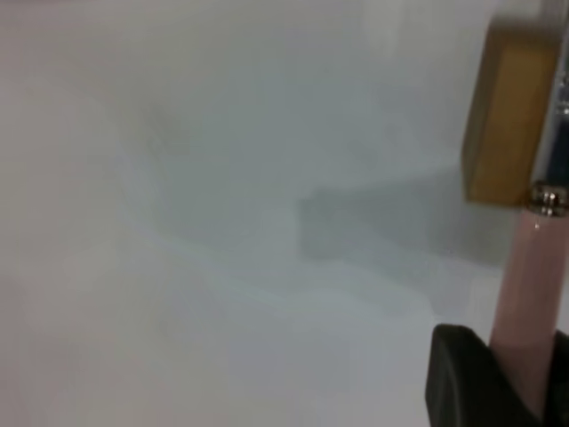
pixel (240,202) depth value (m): 0.169
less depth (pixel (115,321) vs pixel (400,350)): pixel (400,350)
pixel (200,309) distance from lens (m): 0.194
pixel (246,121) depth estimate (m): 0.157
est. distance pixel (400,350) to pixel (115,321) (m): 0.107
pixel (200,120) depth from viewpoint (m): 0.161
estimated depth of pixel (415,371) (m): 0.180
